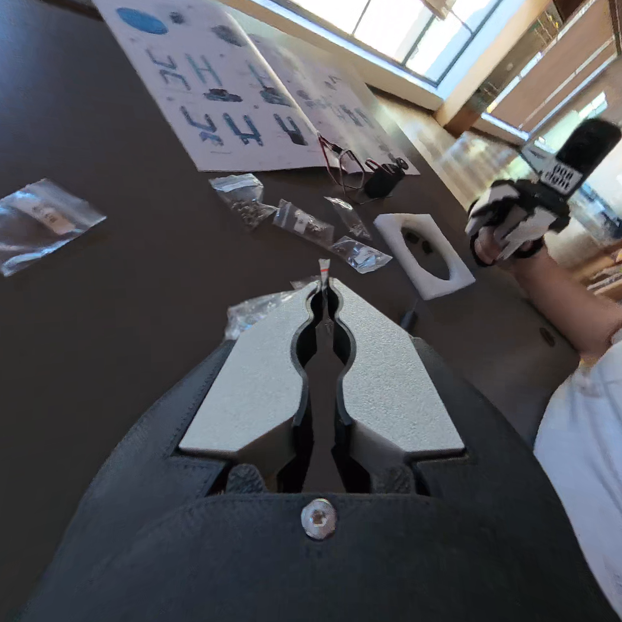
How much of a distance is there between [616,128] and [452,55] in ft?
21.04

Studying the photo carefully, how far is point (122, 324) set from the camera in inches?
6.88

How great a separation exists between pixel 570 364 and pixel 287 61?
0.65 metres

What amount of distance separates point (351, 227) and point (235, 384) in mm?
279

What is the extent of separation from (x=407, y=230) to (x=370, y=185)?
0.08m

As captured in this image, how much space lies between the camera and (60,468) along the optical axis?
135mm

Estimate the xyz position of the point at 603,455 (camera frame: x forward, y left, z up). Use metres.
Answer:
(0.255, -0.263, -0.130)

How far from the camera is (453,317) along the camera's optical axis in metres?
0.34

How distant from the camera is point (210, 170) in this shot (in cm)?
27.3

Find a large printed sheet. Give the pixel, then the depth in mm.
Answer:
(222, 88), 341 mm

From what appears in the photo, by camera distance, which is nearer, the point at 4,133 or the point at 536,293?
the point at 4,133

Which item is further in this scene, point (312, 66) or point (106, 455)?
point (312, 66)

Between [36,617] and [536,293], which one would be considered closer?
[36,617]

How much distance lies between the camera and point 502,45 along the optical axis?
4.39 metres

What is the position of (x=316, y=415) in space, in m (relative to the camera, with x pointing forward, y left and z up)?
(0.200, -0.004, -0.070)

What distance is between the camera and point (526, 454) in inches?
2.40

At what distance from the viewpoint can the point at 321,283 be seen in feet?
0.42

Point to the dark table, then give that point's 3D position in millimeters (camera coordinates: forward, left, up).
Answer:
(126, 300), at (182, 108, 6)

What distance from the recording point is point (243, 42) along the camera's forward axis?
402 millimetres

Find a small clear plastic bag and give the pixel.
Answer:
[324, 267]
